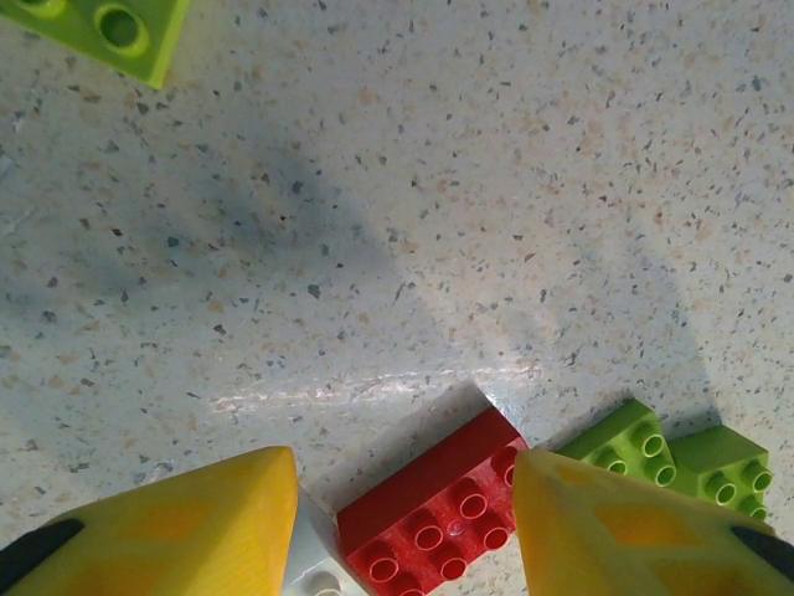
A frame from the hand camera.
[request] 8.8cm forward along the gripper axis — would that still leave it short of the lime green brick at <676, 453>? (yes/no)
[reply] no
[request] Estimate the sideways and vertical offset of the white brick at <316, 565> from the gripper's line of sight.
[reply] left 2.5cm and down 6.1cm
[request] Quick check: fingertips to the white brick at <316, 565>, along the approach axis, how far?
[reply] roughly 2.2cm
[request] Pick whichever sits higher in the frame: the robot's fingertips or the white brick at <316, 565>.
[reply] the robot's fingertips
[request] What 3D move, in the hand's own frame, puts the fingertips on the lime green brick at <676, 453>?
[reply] right 10.4cm, down 6.3cm and forward 7.0cm
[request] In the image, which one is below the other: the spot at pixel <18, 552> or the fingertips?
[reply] the spot at pixel <18, 552>
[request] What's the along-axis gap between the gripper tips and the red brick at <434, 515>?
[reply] roughly 3.3cm
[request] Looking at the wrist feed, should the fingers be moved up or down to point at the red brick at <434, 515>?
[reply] down
